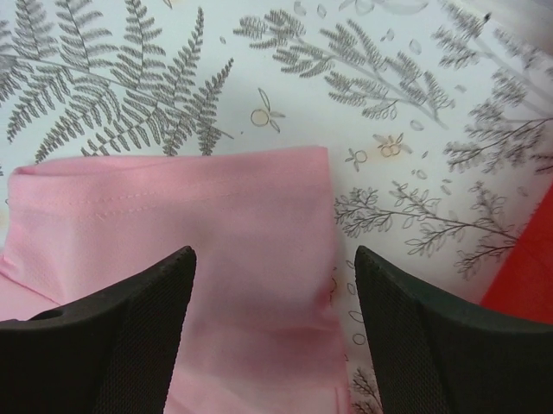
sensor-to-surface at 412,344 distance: 8.6 cm.
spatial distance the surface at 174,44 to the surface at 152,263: 10.7 cm.
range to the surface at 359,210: 16.5 cm.
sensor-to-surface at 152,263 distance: 16.7 cm.
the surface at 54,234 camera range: 16.5 cm.
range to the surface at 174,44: 16.2 cm.
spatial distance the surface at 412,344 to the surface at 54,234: 16.6 cm.
